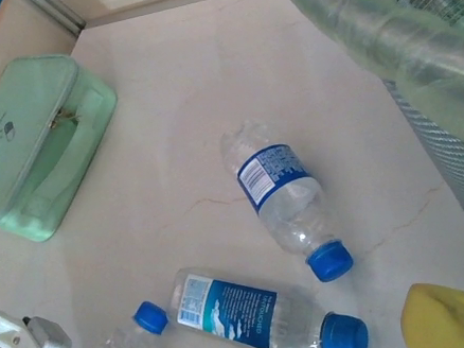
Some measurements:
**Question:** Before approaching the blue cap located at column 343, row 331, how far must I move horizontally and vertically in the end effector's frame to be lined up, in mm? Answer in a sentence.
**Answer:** The gripper should go 98 mm to the right and 156 mm down.

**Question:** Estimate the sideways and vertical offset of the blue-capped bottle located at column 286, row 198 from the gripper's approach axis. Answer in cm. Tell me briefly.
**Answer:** It's 7.1 cm to the right and 10.7 cm down.

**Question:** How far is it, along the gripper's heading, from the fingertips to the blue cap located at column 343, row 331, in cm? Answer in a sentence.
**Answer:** The remaining forward travel before the fingers are even with the blue cap located at column 343, row 331 is 12.4 cm.

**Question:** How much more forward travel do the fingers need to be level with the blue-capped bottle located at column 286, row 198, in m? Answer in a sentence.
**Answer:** In the pointing direction, the distance still to close between the jaws and the blue-capped bottle located at column 286, row 198 is 0.209 m.

